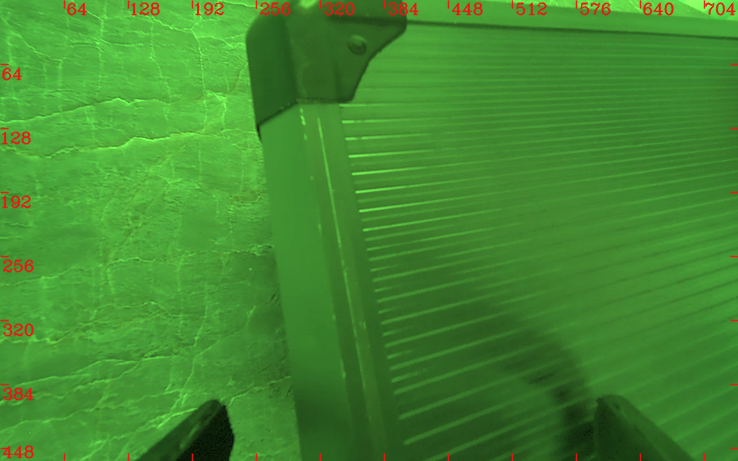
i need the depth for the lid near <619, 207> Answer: 11.6 centimetres
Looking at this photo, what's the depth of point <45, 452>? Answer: 15.2 centimetres
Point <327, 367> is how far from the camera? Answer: 8.8 centimetres
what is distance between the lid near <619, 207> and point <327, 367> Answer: 10.5 centimetres
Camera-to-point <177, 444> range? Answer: 8.5 centimetres
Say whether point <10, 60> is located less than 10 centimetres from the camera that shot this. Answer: nope
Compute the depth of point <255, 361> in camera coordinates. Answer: 17.2 centimetres
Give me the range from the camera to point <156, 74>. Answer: 20.0 centimetres
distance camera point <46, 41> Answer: 19.4 centimetres
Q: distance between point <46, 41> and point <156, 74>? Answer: 4.9 centimetres
